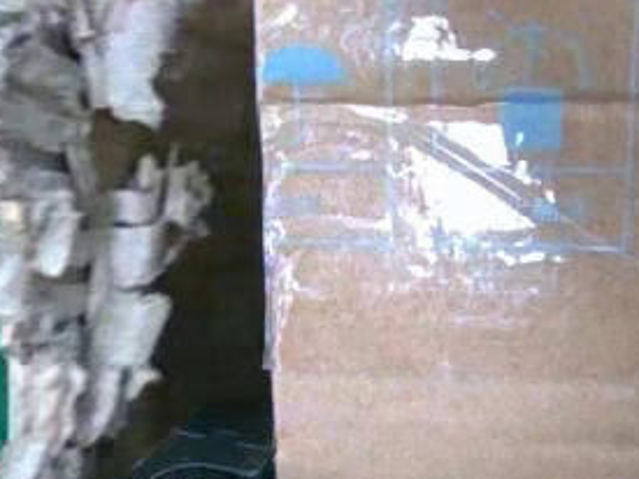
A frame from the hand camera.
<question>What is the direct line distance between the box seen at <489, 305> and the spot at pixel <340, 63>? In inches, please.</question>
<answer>1.3</answer>
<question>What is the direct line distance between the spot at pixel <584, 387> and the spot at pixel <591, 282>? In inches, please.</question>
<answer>0.5</answer>
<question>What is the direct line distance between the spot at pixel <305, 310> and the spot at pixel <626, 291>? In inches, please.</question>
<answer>1.6</answer>
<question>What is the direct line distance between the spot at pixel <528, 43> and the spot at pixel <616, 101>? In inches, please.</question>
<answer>0.5</answer>
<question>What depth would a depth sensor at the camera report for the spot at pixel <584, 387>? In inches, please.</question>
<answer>4.7</answer>
